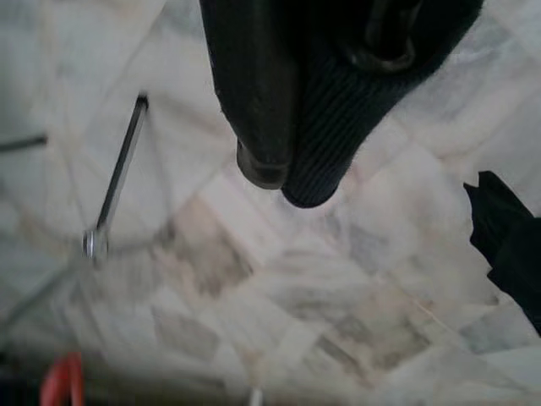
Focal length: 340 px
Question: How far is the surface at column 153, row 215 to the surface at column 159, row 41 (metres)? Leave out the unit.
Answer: 0.478

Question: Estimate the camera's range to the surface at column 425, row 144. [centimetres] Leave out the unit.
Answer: 77.5

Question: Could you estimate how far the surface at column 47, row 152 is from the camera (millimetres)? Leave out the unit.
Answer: 941

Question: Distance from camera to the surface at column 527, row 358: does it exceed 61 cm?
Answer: Yes

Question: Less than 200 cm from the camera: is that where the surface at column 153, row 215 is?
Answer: Yes

